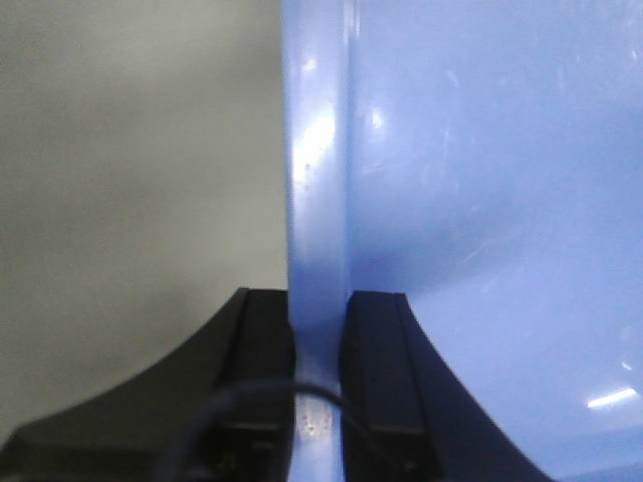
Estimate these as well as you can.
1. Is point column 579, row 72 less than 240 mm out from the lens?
yes
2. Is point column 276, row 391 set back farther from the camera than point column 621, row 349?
no
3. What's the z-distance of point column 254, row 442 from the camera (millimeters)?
about 72 mm
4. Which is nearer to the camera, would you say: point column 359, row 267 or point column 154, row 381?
point column 154, row 381
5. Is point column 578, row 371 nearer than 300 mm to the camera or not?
yes
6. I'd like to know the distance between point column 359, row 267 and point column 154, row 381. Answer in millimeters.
about 77 mm
